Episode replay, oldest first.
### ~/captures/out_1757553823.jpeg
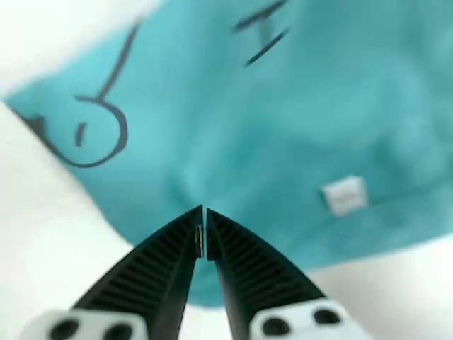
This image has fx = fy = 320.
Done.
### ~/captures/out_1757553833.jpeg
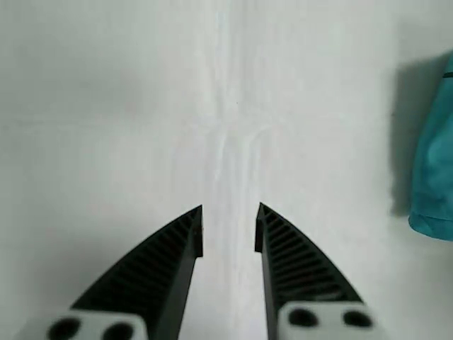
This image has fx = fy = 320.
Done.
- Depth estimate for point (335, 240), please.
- 242 mm.
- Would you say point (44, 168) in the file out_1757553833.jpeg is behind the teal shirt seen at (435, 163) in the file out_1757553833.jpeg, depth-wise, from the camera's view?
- Yes.
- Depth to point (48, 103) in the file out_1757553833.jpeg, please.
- 243 mm.
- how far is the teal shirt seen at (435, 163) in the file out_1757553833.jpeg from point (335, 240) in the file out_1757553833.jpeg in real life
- 85 mm.
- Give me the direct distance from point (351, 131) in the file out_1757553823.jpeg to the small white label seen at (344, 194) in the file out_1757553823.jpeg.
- 35 mm.
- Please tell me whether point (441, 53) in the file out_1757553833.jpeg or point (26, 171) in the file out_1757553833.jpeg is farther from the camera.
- Point (26, 171) in the file out_1757553833.jpeg.
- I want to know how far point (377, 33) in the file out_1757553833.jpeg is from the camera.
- 213 mm.
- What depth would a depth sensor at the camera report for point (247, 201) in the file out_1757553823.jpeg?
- 176 mm.
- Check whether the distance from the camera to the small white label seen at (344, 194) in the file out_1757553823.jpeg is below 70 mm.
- No.
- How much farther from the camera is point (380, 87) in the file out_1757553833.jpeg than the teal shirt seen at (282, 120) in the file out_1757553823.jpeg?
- 48 mm.
